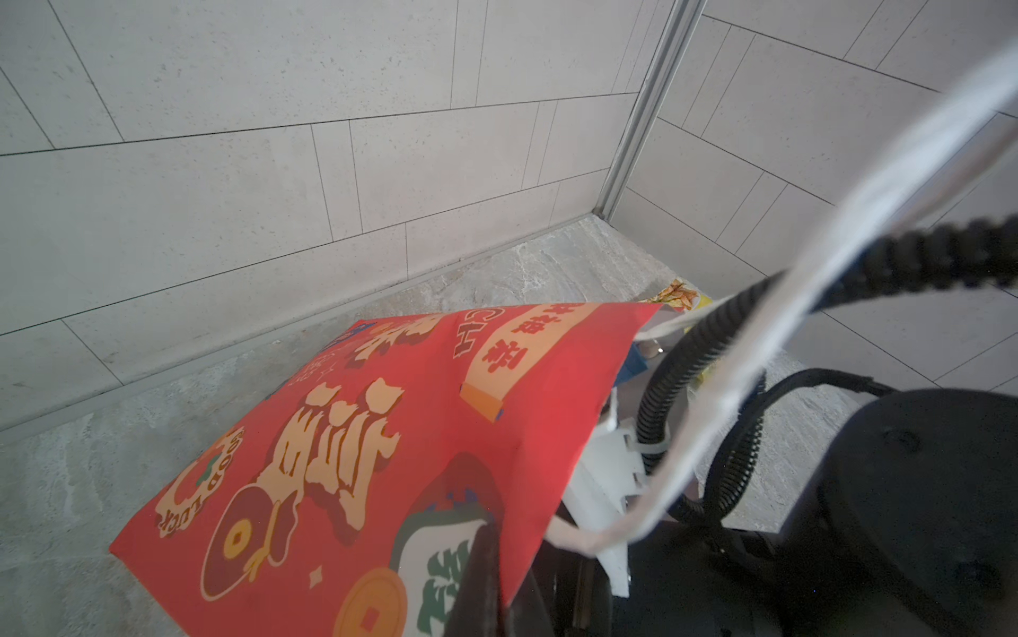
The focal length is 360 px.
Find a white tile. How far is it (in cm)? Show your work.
Position in the image: (125, 220)
Endpoints: (149, 142), (165, 287)
Size in the image = √((165 − 149)² + (287 − 142)²) = 146 px
Actual size ≈ 12.4 cm
Distance = focal length × actual size ÷ size in the image = 360 × 12.4 ÷ 146 = 30.6 cm
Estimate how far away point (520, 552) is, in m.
0.08
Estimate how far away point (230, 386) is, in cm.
35.5
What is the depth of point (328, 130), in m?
0.35
